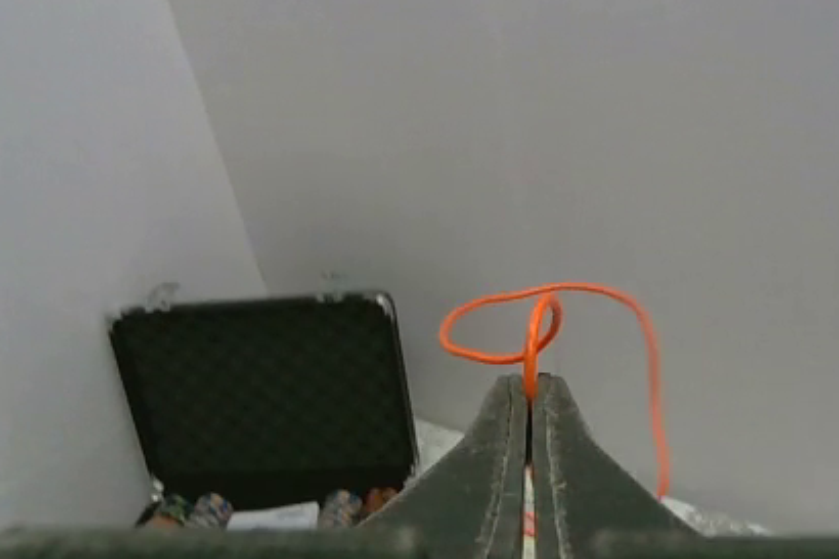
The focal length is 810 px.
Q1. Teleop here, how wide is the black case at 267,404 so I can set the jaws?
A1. 299 millimeters

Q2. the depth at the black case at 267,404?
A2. 847 millimeters

